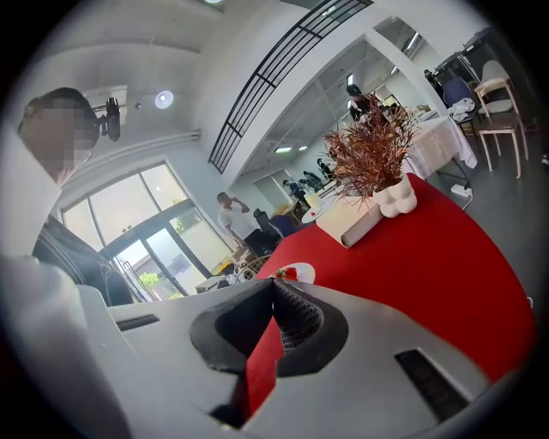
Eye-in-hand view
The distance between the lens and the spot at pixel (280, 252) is 25 in.
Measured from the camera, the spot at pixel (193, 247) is 118 in away.
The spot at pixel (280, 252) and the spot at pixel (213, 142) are 173 in apart.
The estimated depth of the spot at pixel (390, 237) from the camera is 9 in.
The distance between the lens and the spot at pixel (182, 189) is 132 in.
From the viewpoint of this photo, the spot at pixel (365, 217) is 12 in away.
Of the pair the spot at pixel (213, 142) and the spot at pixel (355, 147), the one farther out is the spot at pixel (213, 142).
